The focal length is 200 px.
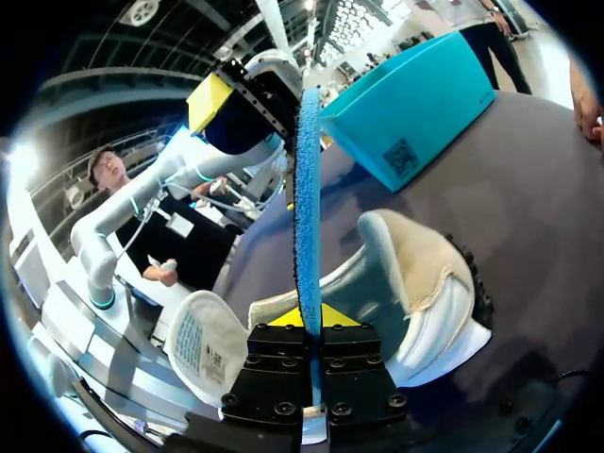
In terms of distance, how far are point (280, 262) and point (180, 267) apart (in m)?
0.614

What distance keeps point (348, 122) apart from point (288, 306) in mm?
211

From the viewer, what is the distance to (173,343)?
7.1cm

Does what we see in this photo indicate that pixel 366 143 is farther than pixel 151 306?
No

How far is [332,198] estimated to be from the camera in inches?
16.97

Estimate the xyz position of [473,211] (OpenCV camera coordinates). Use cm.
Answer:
(16.3, -2.1, 15.7)

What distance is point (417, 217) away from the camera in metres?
0.217

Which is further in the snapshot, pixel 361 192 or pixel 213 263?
pixel 213 263

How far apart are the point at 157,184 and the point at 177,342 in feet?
2.267

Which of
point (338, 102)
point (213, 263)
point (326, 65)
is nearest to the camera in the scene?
point (338, 102)

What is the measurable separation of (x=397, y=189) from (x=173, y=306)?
3044mm

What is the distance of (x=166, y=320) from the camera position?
1.935m

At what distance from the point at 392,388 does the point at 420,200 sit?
22.9cm

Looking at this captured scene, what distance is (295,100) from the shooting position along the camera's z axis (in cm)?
17.6

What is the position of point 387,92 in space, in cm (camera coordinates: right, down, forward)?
(9.0, -17.5, 19.1)

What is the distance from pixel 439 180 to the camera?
0.715ft

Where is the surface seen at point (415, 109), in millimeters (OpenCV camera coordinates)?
(134, -165, 204)

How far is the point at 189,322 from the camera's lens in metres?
0.090

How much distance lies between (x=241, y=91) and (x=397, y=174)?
0.222 meters

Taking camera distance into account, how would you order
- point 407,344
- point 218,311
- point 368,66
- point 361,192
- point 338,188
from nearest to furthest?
point 407,344, point 218,311, point 361,192, point 338,188, point 368,66

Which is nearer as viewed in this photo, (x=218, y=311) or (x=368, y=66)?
(x=218, y=311)

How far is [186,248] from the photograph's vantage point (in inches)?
30.10

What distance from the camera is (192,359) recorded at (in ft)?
0.260
